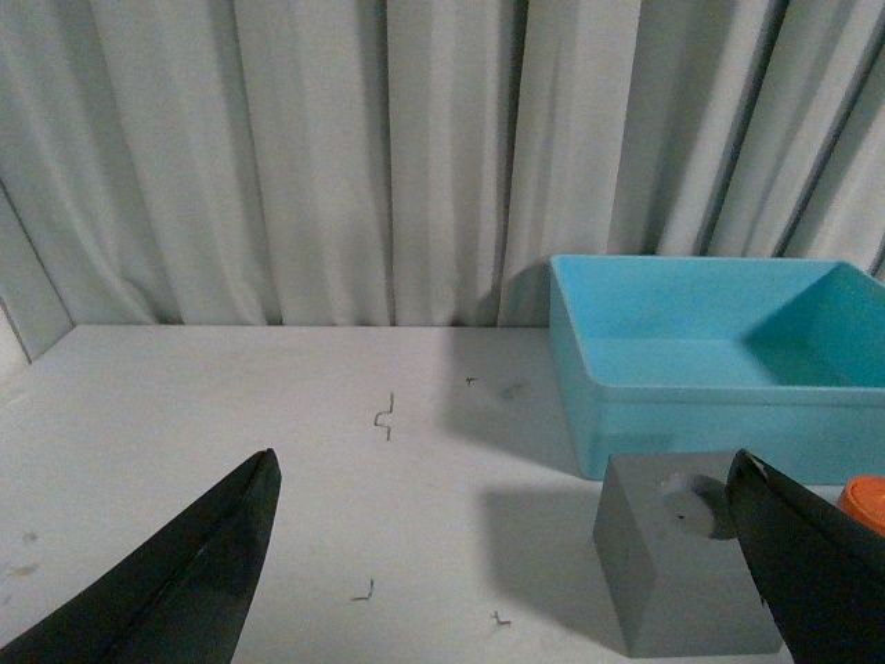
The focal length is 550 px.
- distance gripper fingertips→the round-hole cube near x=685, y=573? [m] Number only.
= 0.234
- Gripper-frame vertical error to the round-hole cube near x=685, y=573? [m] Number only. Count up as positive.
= -0.174
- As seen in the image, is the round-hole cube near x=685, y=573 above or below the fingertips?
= below
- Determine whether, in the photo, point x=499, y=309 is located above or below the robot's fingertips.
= above
